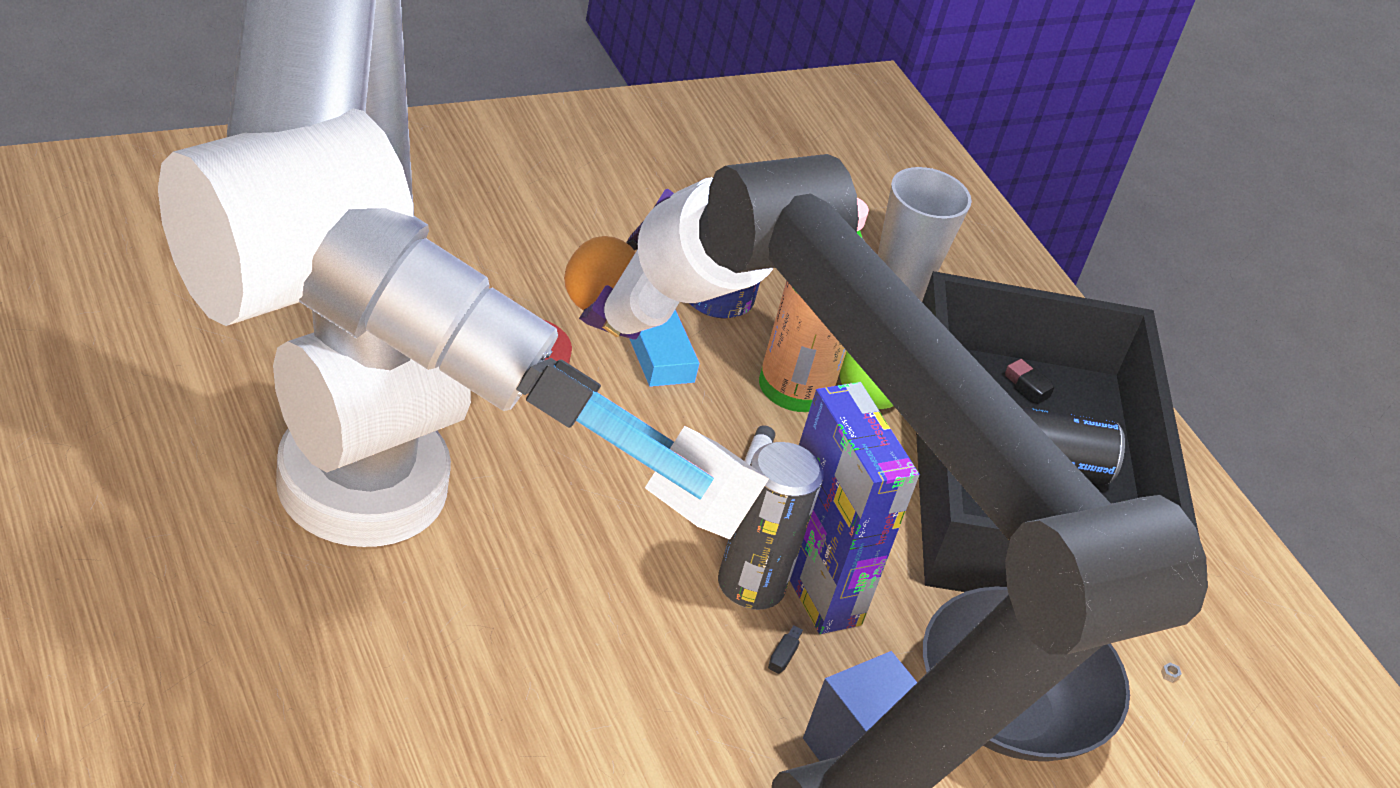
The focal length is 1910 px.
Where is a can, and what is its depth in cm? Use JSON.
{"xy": [771, 527], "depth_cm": 137.5}
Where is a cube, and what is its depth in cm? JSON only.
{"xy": [721, 493], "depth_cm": 105.2}
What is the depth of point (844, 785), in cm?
114.4
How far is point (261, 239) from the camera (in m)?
1.012
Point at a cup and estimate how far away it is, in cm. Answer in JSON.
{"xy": [921, 224], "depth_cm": 166.2}
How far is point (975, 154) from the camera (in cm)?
238.5
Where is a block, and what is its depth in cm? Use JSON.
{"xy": [666, 354], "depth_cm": 159.7}
